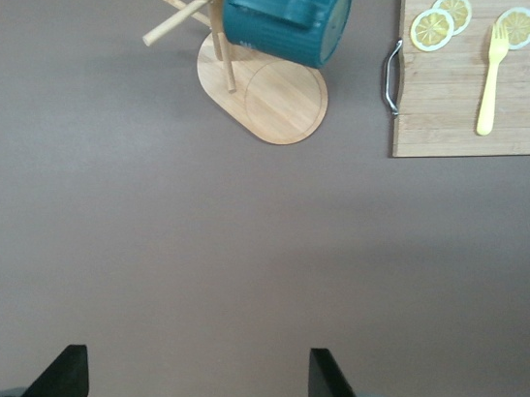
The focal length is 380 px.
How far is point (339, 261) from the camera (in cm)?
63.6
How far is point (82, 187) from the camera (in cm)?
62.5
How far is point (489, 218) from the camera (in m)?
0.617
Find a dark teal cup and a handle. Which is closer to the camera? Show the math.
Dark teal cup: at (292, 25), depth ≈ 31.5 cm
Handle: at (487, 106), depth ≈ 56.7 cm
Compare the depths: 31.5 < 56.7
Closer: dark teal cup
